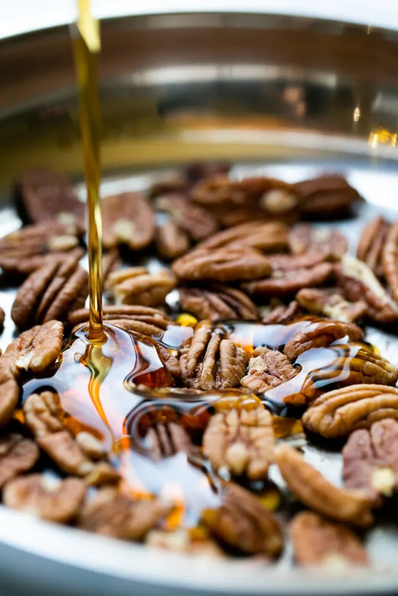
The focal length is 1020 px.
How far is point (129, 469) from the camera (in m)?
0.269
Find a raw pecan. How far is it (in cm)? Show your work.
Position in the image: (128, 318)
Edges: (70, 313), (171, 322)
Size in pixels = √((171 − 70)² + (322 − 313)²) = 101 px
Physical size ≈ 3.1 cm
Distance = focal length × physical size / size in pixels = 1020 × 3.1 / 101 = 31.3 cm
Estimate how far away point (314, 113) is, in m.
0.410
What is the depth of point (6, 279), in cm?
33.8
